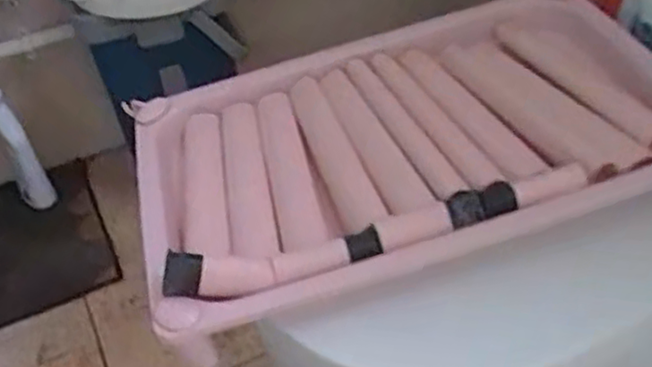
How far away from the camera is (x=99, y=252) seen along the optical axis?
47.03 inches

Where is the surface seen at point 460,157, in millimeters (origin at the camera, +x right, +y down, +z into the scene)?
(105, -20, 548)

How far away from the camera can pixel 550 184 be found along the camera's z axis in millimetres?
501

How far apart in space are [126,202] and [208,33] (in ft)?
1.162

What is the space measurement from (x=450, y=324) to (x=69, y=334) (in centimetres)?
75.4

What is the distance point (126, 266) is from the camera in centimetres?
112.4

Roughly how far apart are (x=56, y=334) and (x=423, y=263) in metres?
0.757

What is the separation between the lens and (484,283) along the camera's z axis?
482mm

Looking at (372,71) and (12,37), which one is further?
(12,37)

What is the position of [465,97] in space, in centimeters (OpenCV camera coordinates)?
(11.9, -7.4, 60.3)

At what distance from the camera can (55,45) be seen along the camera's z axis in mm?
1088

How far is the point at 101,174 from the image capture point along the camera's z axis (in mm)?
1242

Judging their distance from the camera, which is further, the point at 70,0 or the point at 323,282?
the point at 70,0

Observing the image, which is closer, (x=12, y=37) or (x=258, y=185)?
(x=258, y=185)

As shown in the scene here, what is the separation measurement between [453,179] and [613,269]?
0.128m

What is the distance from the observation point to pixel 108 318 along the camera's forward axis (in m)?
1.068

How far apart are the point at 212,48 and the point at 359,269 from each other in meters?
0.625

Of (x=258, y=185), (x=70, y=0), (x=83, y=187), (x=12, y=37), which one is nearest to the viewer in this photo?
(x=258, y=185)

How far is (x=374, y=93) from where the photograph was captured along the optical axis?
0.625 meters

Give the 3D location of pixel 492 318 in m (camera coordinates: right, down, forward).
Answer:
(0.113, 0.091, 0.476)

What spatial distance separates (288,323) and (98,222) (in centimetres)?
81.3

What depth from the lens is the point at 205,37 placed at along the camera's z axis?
101.4 cm

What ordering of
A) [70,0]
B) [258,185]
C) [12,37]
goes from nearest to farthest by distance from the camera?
1. [258,185]
2. [70,0]
3. [12,37]
